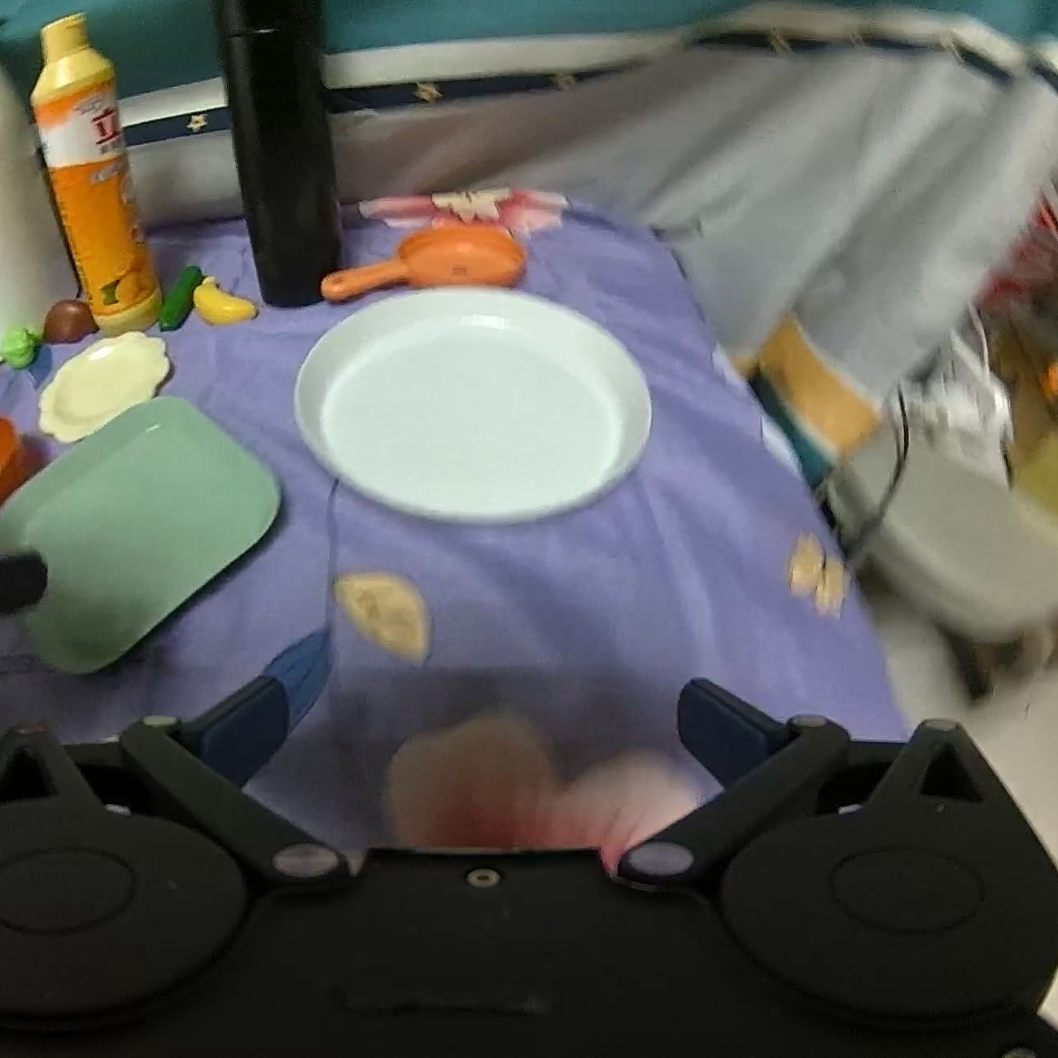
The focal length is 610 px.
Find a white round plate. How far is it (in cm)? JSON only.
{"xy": [475, 408], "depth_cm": 29.5}
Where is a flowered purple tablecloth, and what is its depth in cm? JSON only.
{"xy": [687, 570], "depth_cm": 24.0}
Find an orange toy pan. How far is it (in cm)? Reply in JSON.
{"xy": [451, 257], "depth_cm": 36.6}
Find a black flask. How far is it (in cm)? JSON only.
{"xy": [284, 147], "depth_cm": 28.3}
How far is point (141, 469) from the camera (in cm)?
27.4
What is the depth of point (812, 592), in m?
0.23
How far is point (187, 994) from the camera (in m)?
0.03
